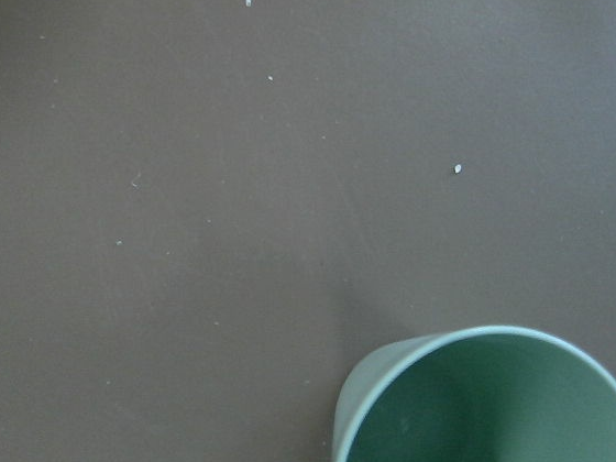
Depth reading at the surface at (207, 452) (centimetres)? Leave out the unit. 18.9
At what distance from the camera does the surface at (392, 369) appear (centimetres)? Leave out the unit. 15.8
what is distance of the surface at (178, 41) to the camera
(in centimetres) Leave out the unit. 20.8
